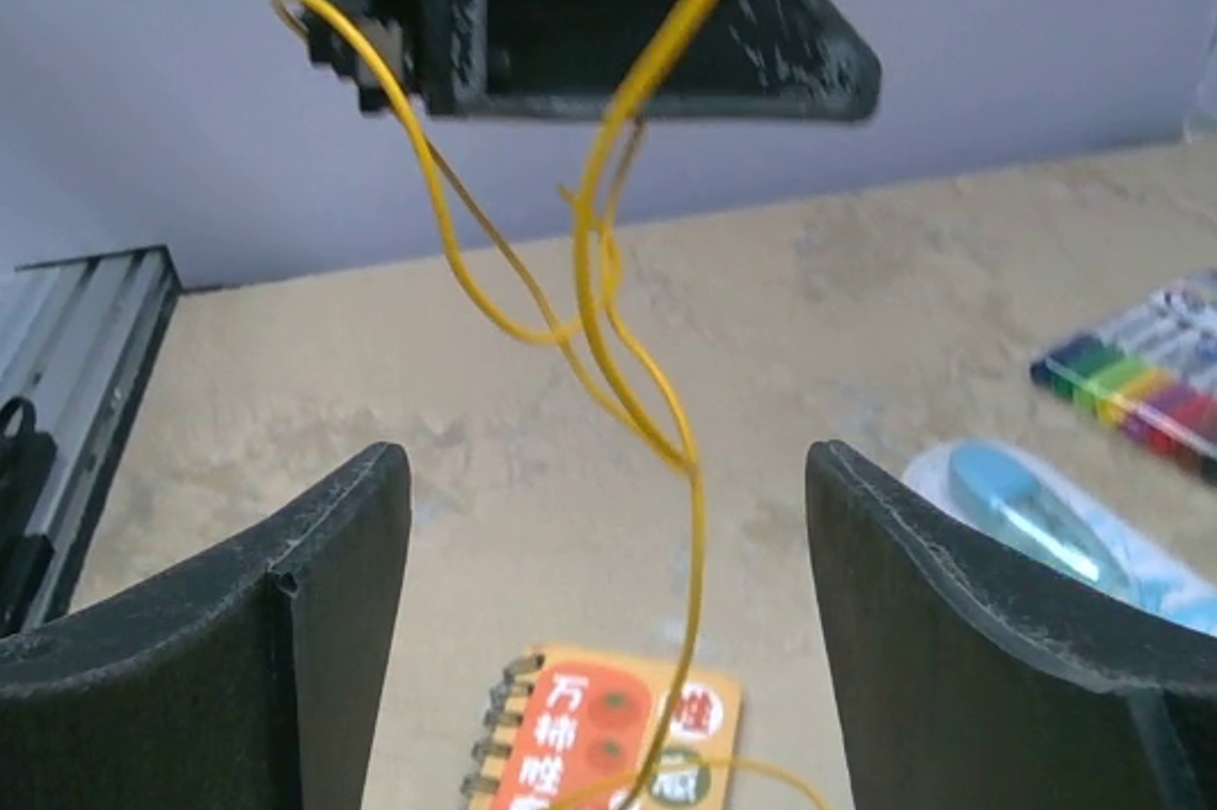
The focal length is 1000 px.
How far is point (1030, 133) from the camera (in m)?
0.714
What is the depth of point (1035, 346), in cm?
50.4
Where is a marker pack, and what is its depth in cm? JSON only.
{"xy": [1213, 374], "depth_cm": 45.7}
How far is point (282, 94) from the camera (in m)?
0.608
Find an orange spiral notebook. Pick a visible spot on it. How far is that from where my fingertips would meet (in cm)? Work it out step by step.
Where the fingertips would meet: at (604, 458), depth ≈ 15.0 cm
Orange spiral notebook: at (573, 696), depth ≈ 34.6 cm
Forward = object depth - fingertip depth = 34.6 - 15.0 = 19.6 cm
Right of the fingertips ≈ -1.3 cm
Down from the fingertips ≈ 10.3 cm
Straight-line distance = sqrt(forward^2 + right^2 + down^2) = sqrt(19.6^2 + (-1.3)^2 + 10.3^2) = 22.2 cm
